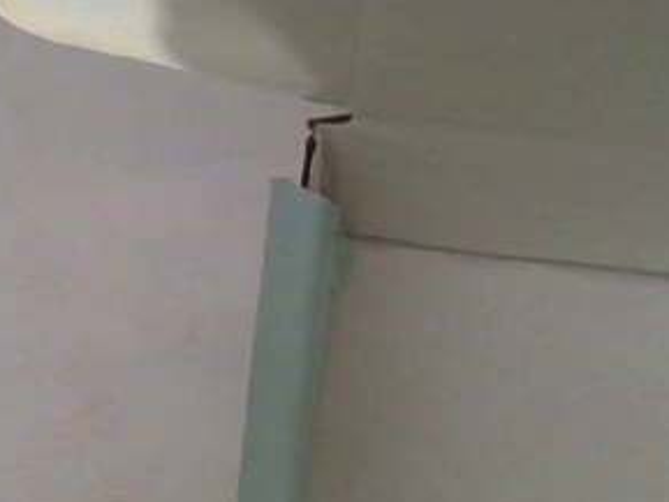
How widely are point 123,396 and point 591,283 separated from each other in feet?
0.185

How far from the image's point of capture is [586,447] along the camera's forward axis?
0.351 ft

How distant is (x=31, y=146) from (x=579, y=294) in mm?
69

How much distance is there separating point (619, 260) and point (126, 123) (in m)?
0.060

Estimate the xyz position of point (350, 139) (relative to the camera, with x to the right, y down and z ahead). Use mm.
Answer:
(2, -12, 103)

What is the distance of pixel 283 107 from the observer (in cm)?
11.2

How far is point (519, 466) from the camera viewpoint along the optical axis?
0.107m

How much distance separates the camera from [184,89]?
11.3cm

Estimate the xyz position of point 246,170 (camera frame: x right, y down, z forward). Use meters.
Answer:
(-0.011, -0.010, 0.112)

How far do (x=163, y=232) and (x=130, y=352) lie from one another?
0.050 feet

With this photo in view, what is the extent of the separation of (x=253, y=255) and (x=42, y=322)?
0.028 meters

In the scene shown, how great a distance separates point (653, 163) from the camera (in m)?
0.101

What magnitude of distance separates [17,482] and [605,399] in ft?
0.233

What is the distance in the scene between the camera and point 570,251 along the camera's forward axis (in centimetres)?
10.6

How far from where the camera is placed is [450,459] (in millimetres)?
107

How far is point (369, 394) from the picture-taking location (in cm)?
10.8

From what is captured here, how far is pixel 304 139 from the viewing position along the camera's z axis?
0.360 feet

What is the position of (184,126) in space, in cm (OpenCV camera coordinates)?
(-1.9, -1.5, 11.2)
